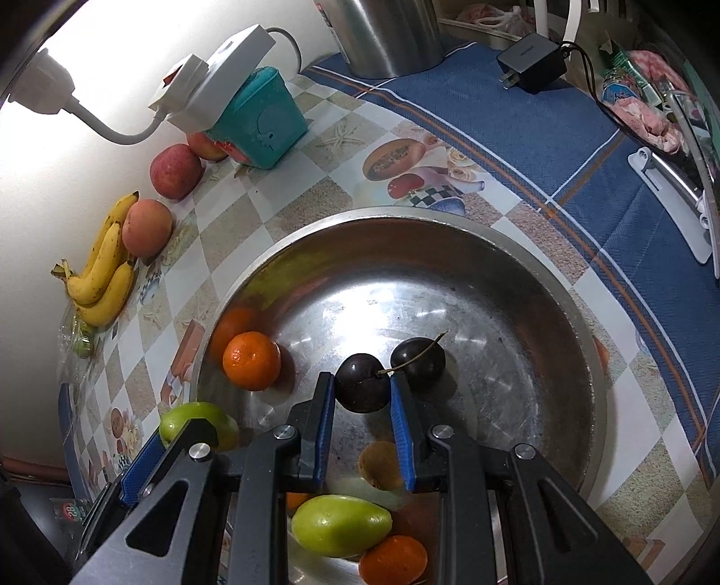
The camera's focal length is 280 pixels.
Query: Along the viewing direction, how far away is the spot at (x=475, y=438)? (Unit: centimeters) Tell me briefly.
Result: 12.4cm or so.
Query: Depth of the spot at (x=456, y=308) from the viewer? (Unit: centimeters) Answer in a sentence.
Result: It's about 14.4cm away.
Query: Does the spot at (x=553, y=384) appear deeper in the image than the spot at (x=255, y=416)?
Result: No
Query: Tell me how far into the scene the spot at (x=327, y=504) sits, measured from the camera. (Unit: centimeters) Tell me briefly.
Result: 11.4cm from the camera.
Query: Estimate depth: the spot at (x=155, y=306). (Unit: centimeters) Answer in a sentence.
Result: The spot at (x=155, y=306) sits about 24.3cm away.
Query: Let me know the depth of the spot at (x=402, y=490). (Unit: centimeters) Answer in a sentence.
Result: I'd estimate 12.8cm.
